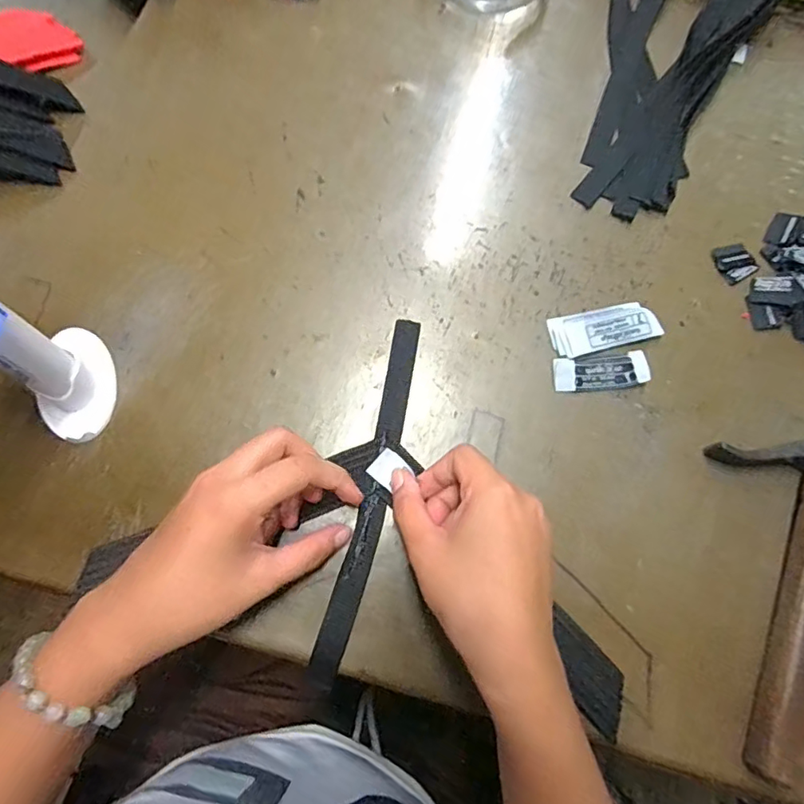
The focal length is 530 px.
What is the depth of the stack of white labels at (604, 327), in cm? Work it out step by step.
Endpoints: (550, 344), (657, 318)
Physical size ≈ 7.2 cm
Size in pixels = √((657 - 550)² + (344 - 318)²) = 110 px
Depth = focal length × physical size / size in pixels = 530 × 7.2 / 110 = 34.7 cm
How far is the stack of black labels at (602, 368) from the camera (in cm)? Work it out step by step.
Endpoints: (552, 379), (650, 368)
Physical size ≈ 6.3 cm
Size in pixels = √((650 - 552)² + (379 - 368)²) = 99 px
Depth = focal length × physical size / size in pixels = 530 × 6.3 / 99 = 33.7 cm
